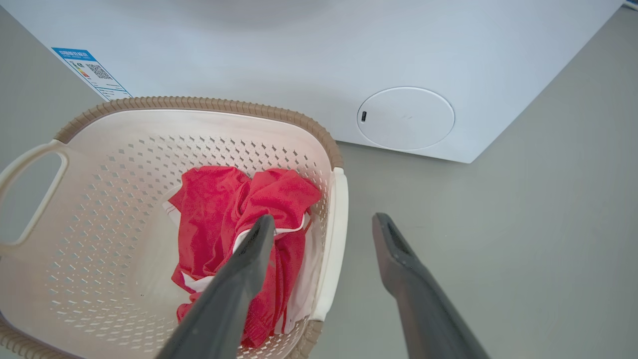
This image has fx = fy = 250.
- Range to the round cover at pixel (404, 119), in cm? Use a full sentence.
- The round cover at pixel (404, 119) has a depth from the camera of 25.5 cm.
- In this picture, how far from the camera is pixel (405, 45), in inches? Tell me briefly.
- Pixel (405, 45) has a depth from the camera of 7.1 in.
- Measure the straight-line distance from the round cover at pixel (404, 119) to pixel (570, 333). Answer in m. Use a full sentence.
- The vector from the round cover at pixel (404, 119) to pixel (570, 333) has a length of 0.328 m.
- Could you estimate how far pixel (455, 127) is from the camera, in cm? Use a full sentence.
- The estimated depth of pixel (455, 127) from the camera is 24.7 cm.
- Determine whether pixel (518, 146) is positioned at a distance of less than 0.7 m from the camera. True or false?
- True
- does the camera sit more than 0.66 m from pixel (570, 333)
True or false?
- False
